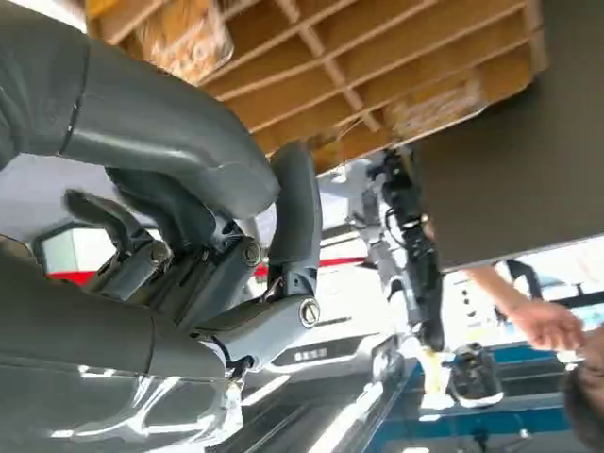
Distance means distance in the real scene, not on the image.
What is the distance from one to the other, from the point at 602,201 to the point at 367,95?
14.6 cm

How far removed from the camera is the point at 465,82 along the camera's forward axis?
0.796 feet

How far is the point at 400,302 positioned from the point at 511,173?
180.7 cm

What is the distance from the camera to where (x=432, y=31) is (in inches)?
9.09

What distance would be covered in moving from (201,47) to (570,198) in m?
0.219

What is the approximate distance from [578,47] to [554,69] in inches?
0.72

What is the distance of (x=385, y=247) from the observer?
6.722 feet

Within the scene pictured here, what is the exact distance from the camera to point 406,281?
2.020 metres

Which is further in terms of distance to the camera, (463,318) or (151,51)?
(463,318)

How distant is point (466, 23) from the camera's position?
0.223 meters

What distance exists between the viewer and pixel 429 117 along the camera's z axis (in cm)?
24.7

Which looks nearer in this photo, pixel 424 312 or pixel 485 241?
pixel 485 241

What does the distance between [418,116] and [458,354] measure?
77.70 inches

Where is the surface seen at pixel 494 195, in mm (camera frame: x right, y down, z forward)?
(116, -18, 253)

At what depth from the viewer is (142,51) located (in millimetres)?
237

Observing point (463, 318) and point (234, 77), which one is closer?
point (234, 77)

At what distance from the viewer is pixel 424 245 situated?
6.679 ft

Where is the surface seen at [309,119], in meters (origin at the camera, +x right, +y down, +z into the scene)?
(0.004, -0.076, 0.292)

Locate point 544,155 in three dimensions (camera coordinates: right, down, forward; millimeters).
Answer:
(142, -42, 249)

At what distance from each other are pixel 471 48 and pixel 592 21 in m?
0.089

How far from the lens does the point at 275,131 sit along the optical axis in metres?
0.305
